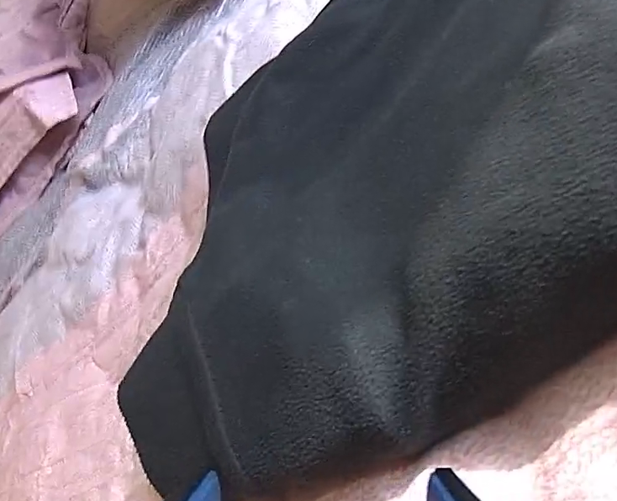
The range from the camera to point <499, 40> is 0.19 m.
The camera is separated from point <302, 402> by 0.19 m.
The distance between the camera and point <177, 98> comes out to 0.55 m.
Point <520, 260> has a depth from the camera of 0.15 m.
Of point <464, 29> and point <373, 313>, the one with the larger depth is point <464, 29>.
Looking through the camera, point <602, 87> is about 0.14 m away.
